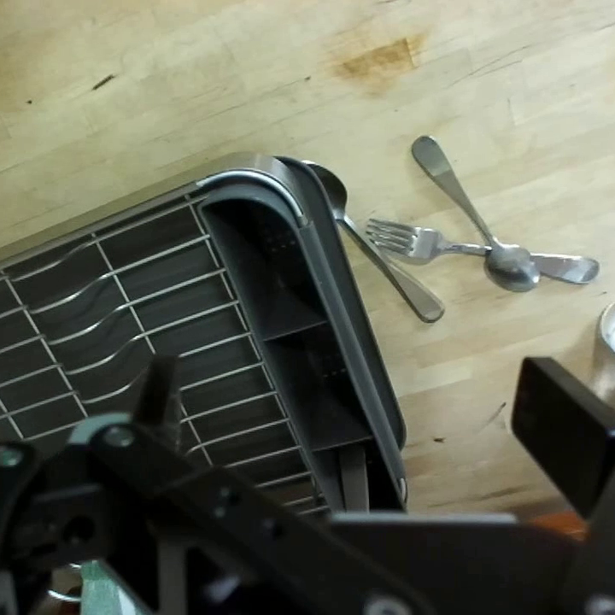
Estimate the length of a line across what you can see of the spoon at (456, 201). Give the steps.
Physical span: about 16.0 cm
Opposite edges: (412, 149), (530, 289)
Span in pixels = sqrt((530 - 412)^2 + (289 - 149)^2) = 183 px
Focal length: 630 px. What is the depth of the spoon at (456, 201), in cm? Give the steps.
Distance = focal length * physical span / span in pixels = 630 * 16.0 / 183 = 55.1 cm
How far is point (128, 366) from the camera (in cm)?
56.0
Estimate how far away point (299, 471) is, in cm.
58.6
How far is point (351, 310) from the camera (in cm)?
48.1
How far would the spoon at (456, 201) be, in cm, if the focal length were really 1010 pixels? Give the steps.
Distance = focal length * physical span / span in pixels = 1010 * 16.0 / 183 = 88.3 cm
